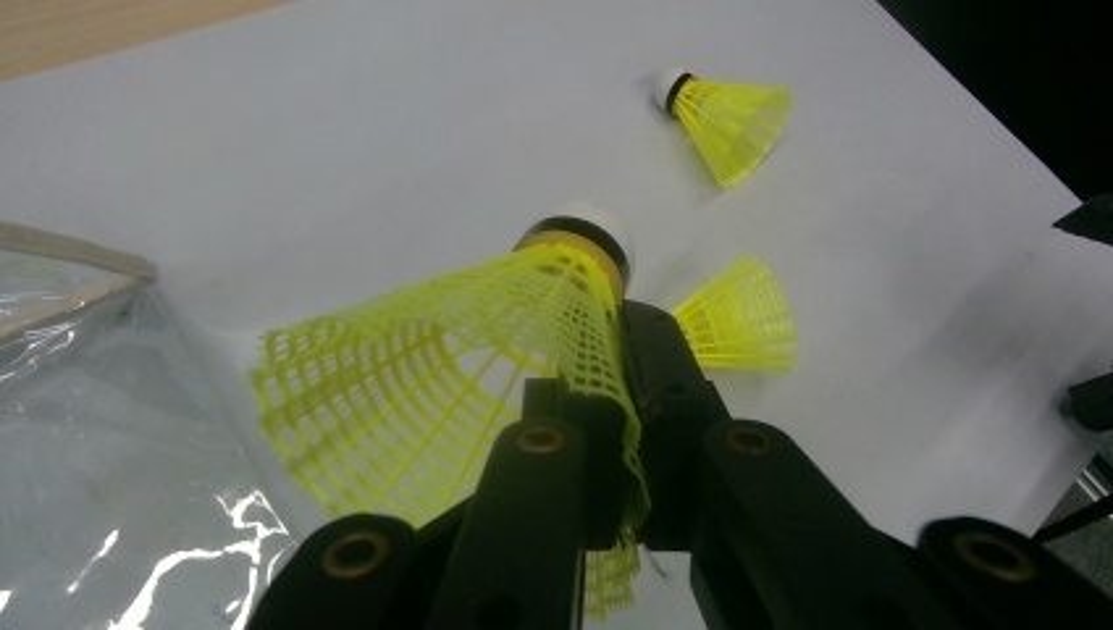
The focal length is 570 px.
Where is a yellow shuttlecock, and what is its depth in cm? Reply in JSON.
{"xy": [731, 114], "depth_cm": 32.2}
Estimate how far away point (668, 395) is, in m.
0.079
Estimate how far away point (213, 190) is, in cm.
29.1
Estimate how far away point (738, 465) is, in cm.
6.7
